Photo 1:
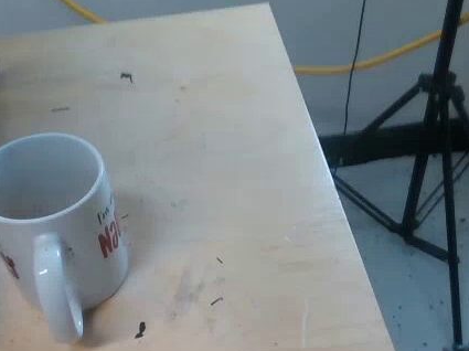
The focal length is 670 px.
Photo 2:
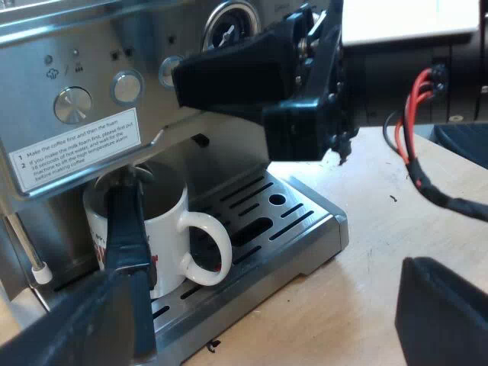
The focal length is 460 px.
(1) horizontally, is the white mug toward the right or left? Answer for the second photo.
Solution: Left.
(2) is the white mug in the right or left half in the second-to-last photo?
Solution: Left.
